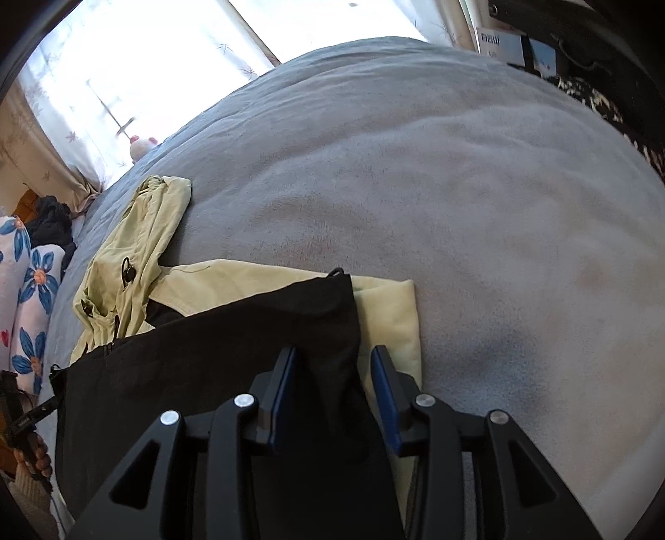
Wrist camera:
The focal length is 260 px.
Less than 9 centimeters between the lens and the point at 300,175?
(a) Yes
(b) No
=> (b)
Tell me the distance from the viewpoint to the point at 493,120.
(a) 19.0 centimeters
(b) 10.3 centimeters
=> (a)
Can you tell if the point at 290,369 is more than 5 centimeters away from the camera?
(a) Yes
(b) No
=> (a)
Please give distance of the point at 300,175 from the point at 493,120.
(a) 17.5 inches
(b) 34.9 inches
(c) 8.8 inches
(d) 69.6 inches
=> (c)
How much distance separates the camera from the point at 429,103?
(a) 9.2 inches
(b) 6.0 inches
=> (a)
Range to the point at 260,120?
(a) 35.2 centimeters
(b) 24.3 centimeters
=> (a)
